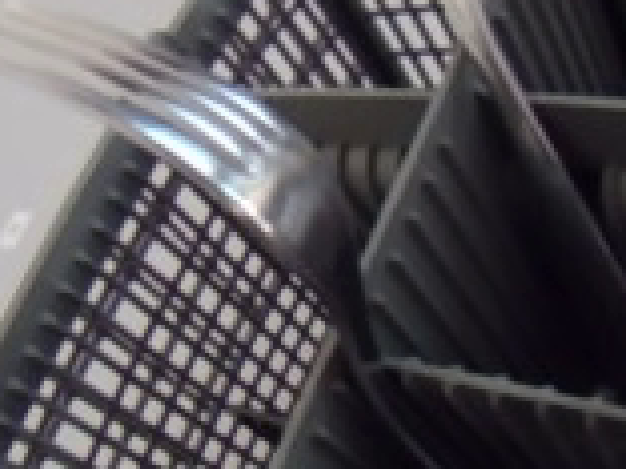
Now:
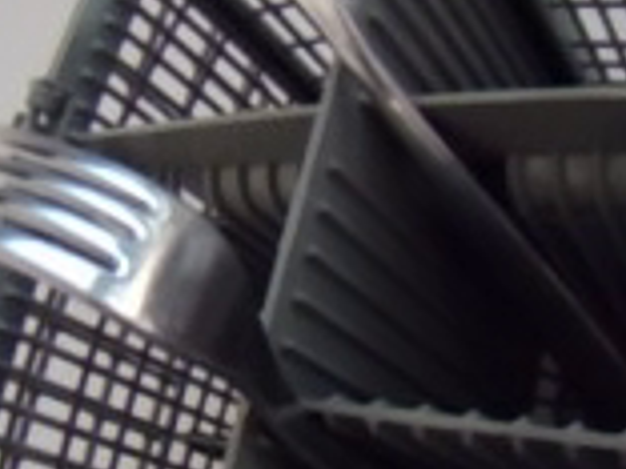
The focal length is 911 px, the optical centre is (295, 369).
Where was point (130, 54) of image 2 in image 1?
[248, 27]
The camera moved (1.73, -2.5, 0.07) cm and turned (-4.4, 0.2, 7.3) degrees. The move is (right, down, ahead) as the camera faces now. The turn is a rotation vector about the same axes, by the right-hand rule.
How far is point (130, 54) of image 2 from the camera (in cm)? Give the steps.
Match in image 1: (248, 27)
Lens distortion: too large to triangulate
Depth ≈ 19.3 cm
